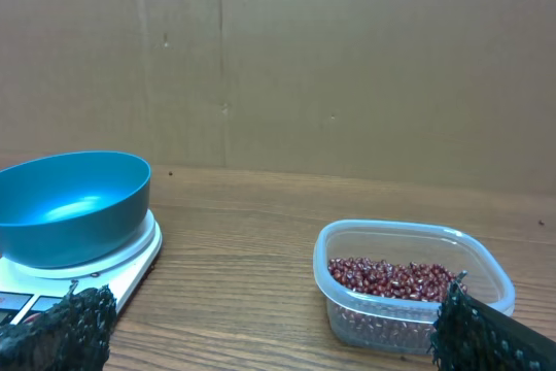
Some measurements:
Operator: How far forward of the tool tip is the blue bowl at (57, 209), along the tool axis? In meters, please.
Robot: 0.273 m in the pointing direction.
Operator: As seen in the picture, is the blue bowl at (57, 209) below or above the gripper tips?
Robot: In the picture, the blue bowl at (57, 209) is above the gripper tips.
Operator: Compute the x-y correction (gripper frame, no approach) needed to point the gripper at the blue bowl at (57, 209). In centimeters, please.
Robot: It's 26.7 cm to the left and 12.1 cm down in the gripper's frame.
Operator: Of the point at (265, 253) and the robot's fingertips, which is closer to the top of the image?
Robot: The point at (265, 253) is closer to the top edge than the robot's fingertips.
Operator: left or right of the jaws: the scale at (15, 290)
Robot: I'm going with left.
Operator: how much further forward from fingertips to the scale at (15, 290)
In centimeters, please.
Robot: It's 16.9 cm.
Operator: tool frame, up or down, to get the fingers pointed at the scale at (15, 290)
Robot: In the gripper frame, pointing straight at the scale at (15, 290) requires the gripper to move down.
